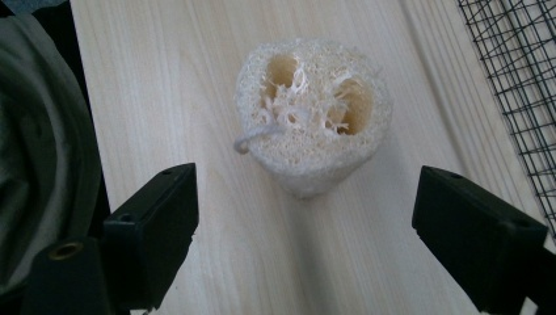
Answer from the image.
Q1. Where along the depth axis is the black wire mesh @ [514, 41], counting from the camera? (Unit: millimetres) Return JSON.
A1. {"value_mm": 189}

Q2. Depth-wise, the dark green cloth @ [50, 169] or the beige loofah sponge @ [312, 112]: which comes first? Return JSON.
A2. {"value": "beige loofah sponge"}

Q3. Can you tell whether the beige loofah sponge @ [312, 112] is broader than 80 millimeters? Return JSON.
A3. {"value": false}

